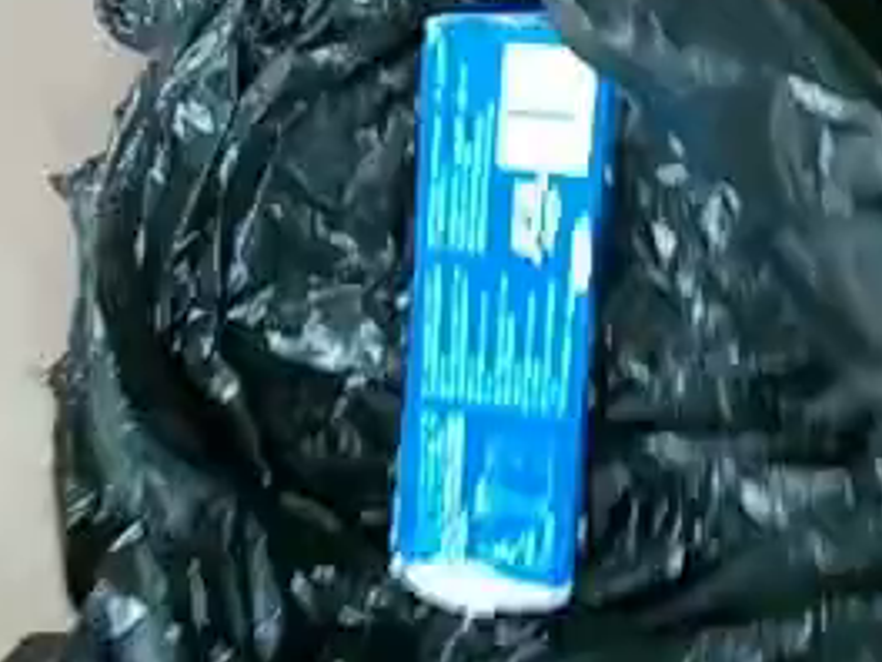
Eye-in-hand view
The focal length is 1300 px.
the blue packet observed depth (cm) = 38.1
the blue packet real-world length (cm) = 19.0
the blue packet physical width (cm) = 5.5
